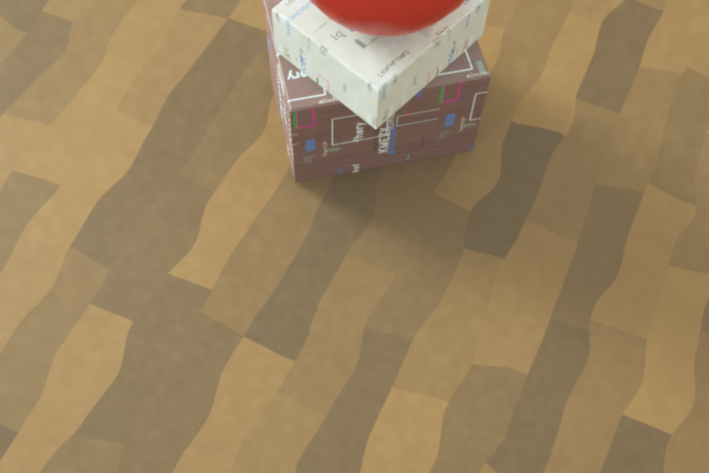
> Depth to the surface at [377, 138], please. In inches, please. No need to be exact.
16 inches
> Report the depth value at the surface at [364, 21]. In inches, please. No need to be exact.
13 inches
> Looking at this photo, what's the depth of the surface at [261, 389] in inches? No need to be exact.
15 inches
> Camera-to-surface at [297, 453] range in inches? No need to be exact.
15 inches
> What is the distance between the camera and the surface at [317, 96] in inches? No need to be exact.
15 inches
